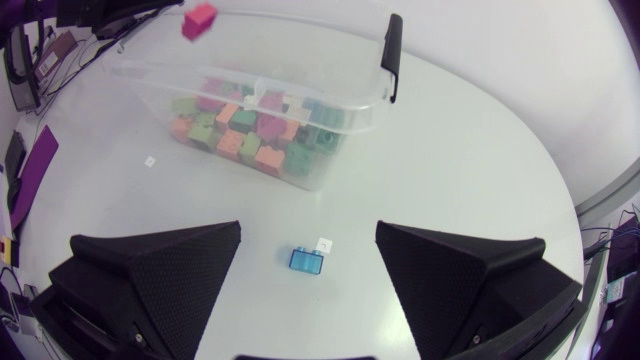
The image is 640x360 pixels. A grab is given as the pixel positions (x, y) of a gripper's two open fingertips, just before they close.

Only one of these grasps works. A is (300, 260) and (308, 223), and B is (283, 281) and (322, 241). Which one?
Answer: B

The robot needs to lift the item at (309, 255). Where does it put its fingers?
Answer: [[301, 281], [310, 244]]

